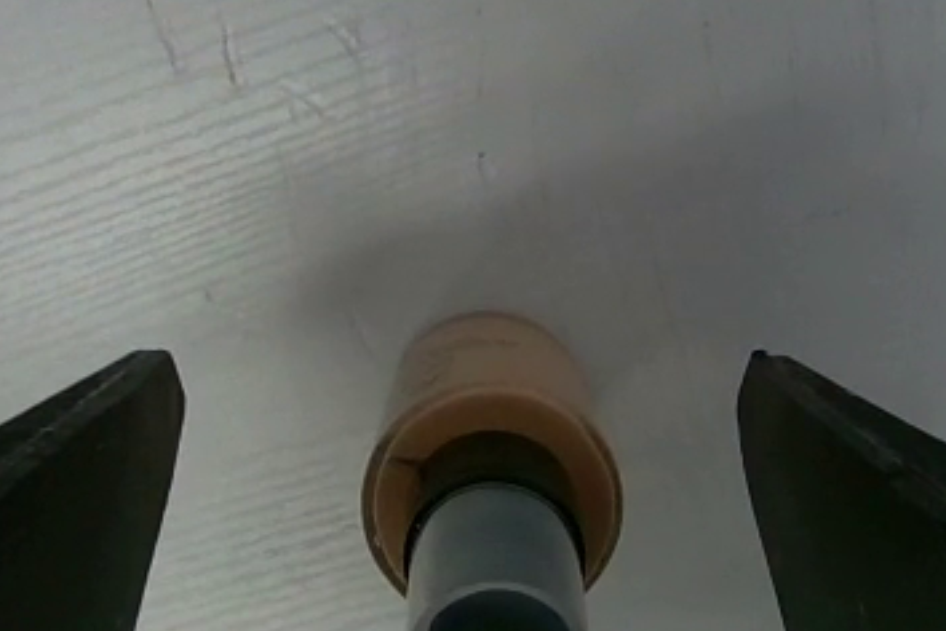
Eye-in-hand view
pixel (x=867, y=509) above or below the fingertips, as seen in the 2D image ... below
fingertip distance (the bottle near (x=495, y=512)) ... 3.1cm
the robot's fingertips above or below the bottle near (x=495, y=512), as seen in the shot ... above
